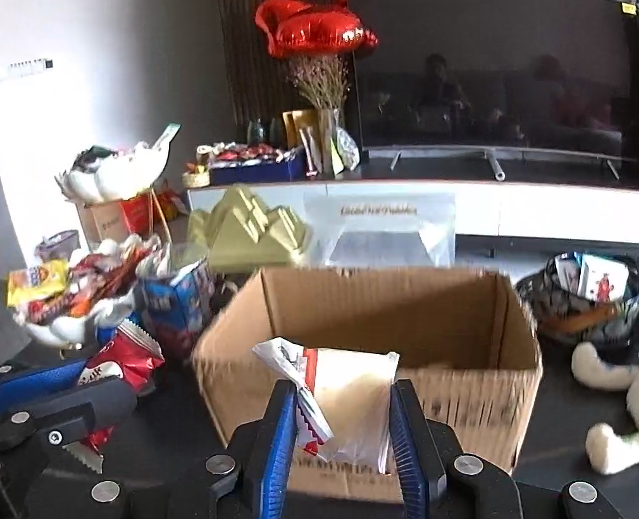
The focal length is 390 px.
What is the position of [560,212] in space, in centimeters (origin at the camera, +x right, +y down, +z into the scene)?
(86.1, -18.5, 120.7)

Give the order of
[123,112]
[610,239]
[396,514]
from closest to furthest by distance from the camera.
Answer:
[396,514]
[610,239]
[123,112]

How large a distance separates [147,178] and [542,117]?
1481 millimetres

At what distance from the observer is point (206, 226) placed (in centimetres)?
56.1

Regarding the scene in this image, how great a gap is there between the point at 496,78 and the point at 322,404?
1.606 m

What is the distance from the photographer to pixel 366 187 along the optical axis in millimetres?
1402

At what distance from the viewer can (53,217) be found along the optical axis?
197.5 centimetres

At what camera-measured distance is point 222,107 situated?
3602mm

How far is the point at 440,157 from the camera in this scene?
1.591 m

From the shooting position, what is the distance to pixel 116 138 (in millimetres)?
2396

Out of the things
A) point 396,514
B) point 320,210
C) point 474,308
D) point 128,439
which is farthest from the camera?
point 320,210

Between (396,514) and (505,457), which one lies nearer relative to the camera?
(505,457)

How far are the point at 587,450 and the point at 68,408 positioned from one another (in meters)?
0.386

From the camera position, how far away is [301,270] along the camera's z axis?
0.371m

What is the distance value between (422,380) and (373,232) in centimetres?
31.7

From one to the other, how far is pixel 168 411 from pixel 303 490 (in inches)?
8.09

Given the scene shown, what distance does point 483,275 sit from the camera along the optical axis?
0.325 meters

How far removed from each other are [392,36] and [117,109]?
198.9 centimetres

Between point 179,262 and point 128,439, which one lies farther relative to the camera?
point 179,262

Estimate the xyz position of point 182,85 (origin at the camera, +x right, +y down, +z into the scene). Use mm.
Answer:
(-1196, -1515, 3000)

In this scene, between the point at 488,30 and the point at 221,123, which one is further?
the point at 221,123

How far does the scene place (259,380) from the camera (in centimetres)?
24.1

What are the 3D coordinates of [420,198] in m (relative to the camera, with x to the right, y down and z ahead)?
(0.126, -0.077, 0.475)
